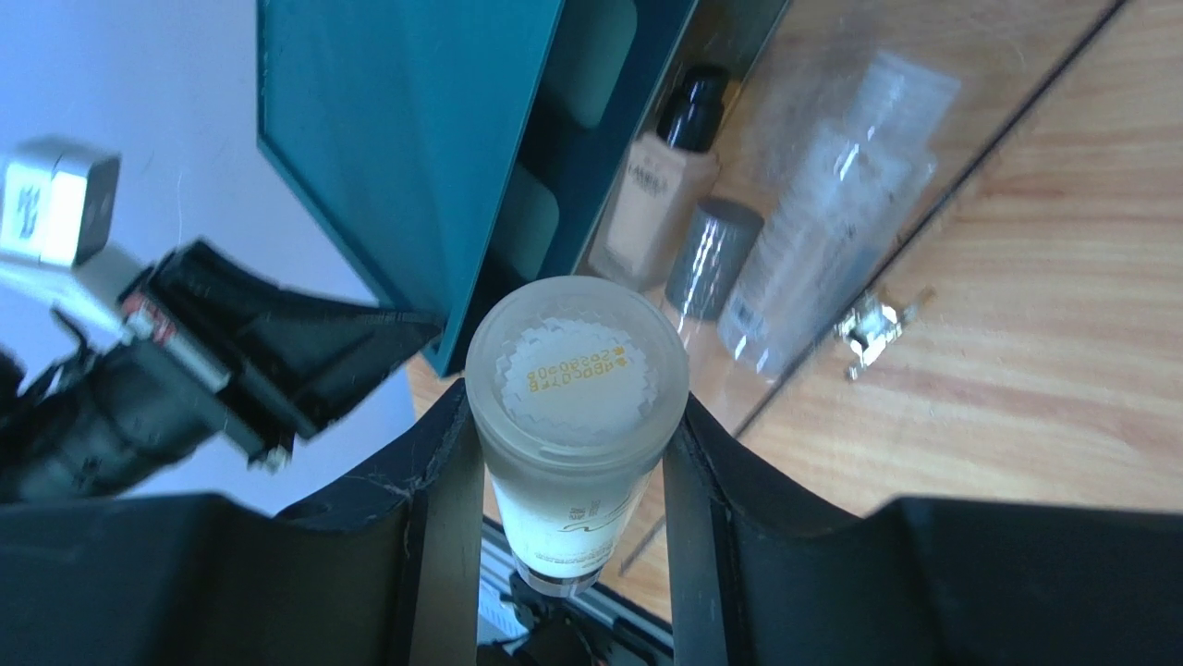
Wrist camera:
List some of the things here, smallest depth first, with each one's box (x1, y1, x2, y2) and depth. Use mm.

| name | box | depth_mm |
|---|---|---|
| clear plastic bottle | [718, 52, 960, 376] | 197 |
| small bottle with gray cap | [665, 197, 764, 322] | 246 |
| teal box | [258, 0, 696, 376] | 266 |

